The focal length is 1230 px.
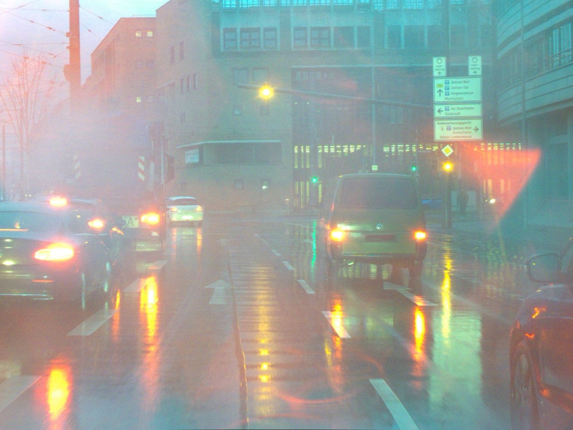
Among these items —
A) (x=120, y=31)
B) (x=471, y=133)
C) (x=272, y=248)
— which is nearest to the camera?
(x=272, y=248)

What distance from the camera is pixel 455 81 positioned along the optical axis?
5604 centimetres

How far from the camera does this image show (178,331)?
96.5 ft

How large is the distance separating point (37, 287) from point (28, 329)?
491mm

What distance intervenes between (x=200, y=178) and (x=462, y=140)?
28400mm

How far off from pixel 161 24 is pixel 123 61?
1275mm

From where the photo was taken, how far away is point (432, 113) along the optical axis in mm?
56209

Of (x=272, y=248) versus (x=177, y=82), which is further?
(x=177, y=82)

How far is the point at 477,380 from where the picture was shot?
2206 inches

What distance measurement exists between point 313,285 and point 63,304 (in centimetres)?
809

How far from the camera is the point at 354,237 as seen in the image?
21.5 meters

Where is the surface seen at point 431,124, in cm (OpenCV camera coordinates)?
(663, -409, 5625)

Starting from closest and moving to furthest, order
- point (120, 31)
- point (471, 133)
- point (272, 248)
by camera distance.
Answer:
point (272, 248), point (120, 31), point (471, 133)

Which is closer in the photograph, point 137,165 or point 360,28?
point 137,165

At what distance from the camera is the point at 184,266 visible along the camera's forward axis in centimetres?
2946

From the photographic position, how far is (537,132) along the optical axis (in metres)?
31.9

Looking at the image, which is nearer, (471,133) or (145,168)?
(145,168)

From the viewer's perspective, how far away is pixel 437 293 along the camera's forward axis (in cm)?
5633

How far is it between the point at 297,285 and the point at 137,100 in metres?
9.47

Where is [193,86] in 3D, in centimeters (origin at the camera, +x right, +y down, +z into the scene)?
(-223, -307, 2953)

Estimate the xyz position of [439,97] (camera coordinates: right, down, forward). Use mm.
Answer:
(7008, -5325, 56114)

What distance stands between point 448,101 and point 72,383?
143ft

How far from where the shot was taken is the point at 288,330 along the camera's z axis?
21.6 m
